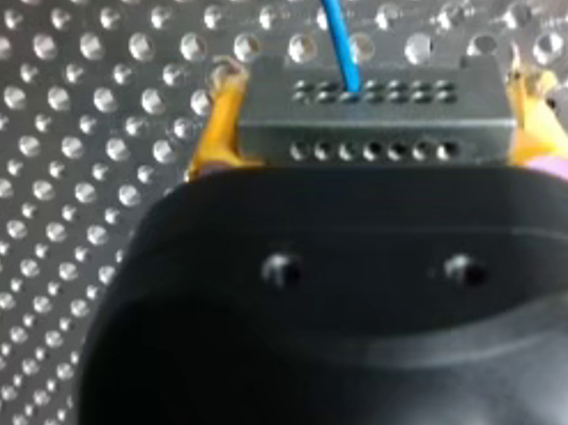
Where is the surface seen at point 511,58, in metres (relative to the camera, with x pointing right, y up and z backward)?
(0.072, 0.049, -0.214)

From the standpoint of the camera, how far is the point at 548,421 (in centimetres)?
6.5

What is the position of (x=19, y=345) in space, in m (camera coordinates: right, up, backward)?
(-0.130, -0.066, -0.355)

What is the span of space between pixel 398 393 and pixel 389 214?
0.025 m

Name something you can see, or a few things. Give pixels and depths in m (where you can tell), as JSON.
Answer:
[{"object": "grey connector", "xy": [373, 129], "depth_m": 0.116}, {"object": "blue cable", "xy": [336, 8]}]

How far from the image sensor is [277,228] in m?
0.082

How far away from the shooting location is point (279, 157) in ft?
0.396

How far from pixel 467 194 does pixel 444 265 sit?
0.014 metres

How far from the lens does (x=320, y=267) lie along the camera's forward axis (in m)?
0.076

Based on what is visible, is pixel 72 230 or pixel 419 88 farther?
pixel 72 230

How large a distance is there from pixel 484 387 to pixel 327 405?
15 mm

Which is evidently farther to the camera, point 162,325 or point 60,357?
point 60,357

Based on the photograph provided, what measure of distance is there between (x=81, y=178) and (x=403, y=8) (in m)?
0.151

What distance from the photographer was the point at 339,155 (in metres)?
0.119

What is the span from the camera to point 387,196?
86mm

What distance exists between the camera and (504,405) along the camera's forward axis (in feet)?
0.212

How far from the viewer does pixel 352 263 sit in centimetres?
7.6

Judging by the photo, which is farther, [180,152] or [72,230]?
[72,230]
